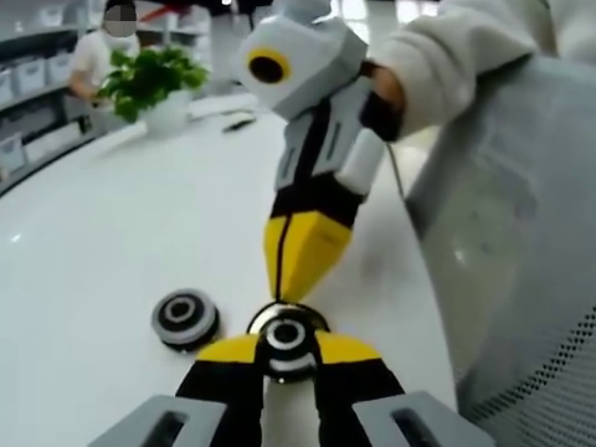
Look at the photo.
Point to a green leafy plant, then give the depth in inches.
152,81, 23 inches

Given 3 inches, is the held wheel nearer the camera than that? Yes or no?
no

